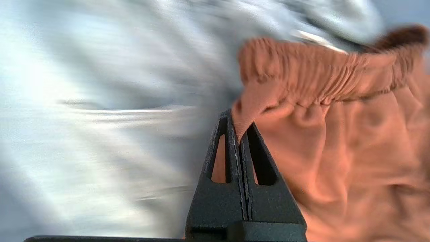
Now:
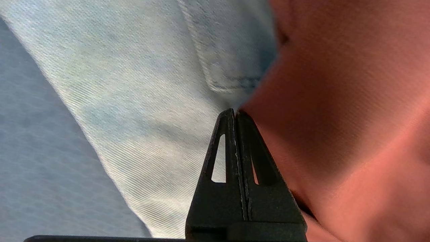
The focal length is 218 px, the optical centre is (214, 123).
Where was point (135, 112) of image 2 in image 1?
[99, 217]
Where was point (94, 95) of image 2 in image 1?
[73, 212]
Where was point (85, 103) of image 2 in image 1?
[68, 217]
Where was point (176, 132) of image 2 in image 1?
[126, 225]
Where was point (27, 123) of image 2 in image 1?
[30, 232]
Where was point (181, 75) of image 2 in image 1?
[126, 193]
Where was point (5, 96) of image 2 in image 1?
[18, 218]
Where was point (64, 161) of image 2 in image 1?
out of view
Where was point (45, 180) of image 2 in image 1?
out of view
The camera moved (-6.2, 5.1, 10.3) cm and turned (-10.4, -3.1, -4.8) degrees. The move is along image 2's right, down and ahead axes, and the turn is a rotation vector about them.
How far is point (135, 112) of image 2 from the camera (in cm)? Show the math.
In image 1: (99, 217)
Lens distortion: small
Without the rotation = (99, 217) rotated by (10.4, 3.1, 4.8) degrees = (114, 163)
Parallax in y = 163 - 112 = 51 px
Pixels from centre = 163 - 123 = 40 px
Depth = (focal length * move down - pixels from centre * move ahead) / parallax = (218 * 5.1 - 40 * 10.3) / 51 = (1111.8 - 412) / 51 = 699.8 / 51 = 13.7 cm
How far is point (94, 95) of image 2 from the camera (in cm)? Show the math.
In image 1: (73, 212)
Lens distortion: small
Without the rotation = (73, 212) rotated by (10.4, 3.1, 4.8) degrees = (91, 156)
Parallax in y = 156 - 95 = 61 px
Pixels from centre = 156 - 123 = 33 px
Depth = (focal length * move down - pixels from centre * move ahead) / parallax = (218 * 5.1 - 33 * 10.3) / 61 = (1111.8 - 339.9) / 61 = 771.9 / 61 = 12.7 cm
